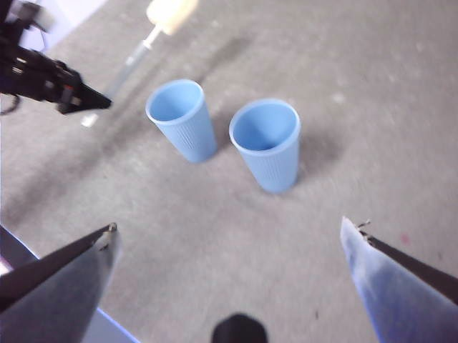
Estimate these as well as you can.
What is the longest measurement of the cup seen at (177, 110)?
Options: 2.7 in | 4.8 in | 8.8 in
4.8 in
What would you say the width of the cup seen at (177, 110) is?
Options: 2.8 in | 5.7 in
2.8 in
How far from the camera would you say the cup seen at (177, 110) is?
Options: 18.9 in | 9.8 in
18.9 in
